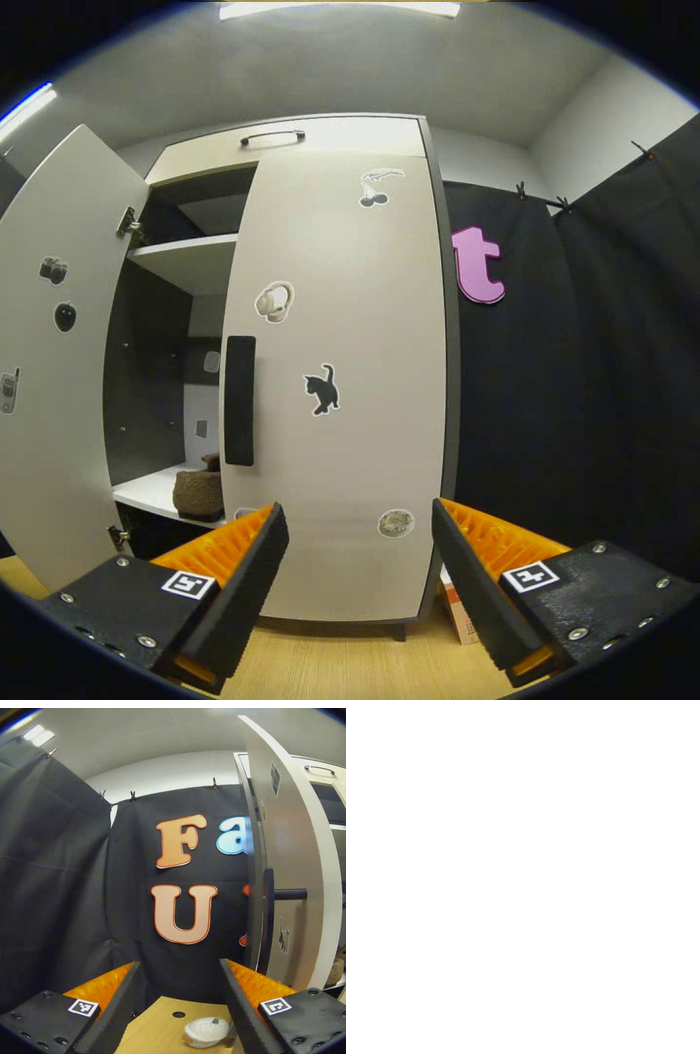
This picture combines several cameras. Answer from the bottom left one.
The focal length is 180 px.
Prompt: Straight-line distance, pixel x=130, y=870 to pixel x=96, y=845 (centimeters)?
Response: 24.4 cm

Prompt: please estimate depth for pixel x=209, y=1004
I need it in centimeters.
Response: 68.6 cm

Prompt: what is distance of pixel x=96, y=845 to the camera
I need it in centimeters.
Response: 84.8 cm

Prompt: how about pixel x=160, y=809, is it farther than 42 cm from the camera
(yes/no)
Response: yes

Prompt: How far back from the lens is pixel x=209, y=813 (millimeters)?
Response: 850 mm

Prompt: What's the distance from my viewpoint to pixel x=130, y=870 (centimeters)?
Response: 92.9 cm

